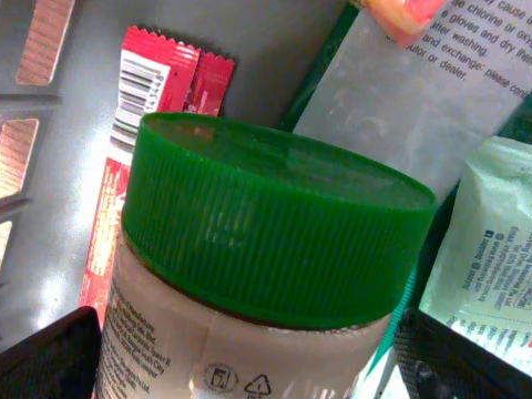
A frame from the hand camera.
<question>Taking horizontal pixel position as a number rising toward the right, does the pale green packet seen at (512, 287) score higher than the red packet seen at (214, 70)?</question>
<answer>yes</answer>
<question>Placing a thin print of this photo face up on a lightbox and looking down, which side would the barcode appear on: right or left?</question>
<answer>left</answer>
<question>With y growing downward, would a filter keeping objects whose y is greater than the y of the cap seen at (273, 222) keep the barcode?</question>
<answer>no</answer>
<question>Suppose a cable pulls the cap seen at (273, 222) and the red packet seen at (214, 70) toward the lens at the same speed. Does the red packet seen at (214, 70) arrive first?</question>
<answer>no</answer>
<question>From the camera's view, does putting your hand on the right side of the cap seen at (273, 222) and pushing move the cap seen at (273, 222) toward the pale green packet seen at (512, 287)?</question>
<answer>no</answer>
